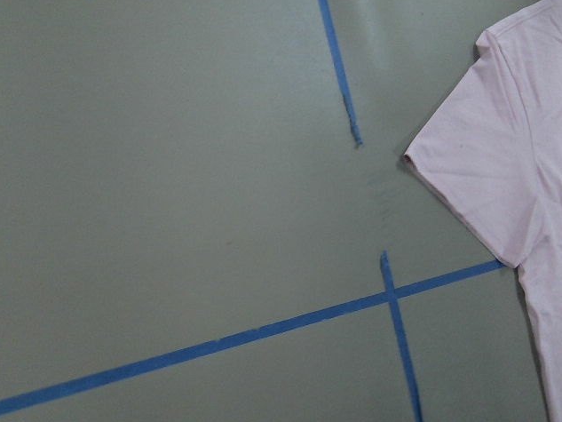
The spot at pixel (351, 346) appears at a camera distance of thirty-eight centimetres.
Going straight from the spot at pixel (472, 382) to the spot at pixel (461, 324) covers six centimetres.
Between the spot at pixel (93, 118) and the spot at pixel (223, 226), the distance is fourteen centimetres.
distance from the spot at pixel (11, 142) to the spot at pixel (351, 346) is roughly thirty-three centimetres
The spot at pixel (461, 324) has a depth from the camera of forty-one centimetres.
